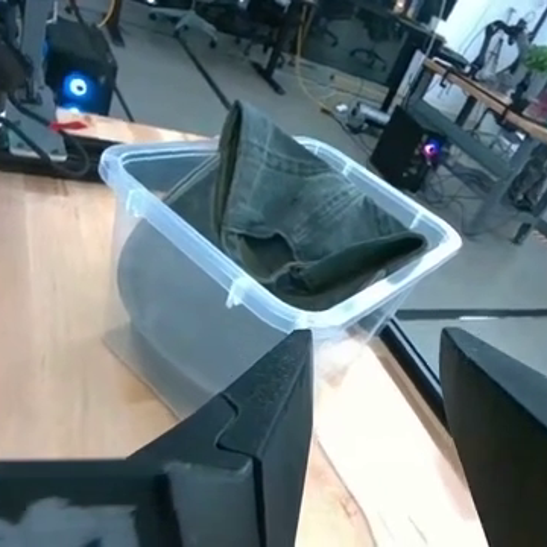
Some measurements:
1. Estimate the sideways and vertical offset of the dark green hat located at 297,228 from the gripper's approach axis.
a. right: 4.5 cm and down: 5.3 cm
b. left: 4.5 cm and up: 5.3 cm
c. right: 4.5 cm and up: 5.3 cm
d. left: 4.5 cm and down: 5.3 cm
d
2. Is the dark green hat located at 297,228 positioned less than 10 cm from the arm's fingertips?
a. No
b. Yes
a
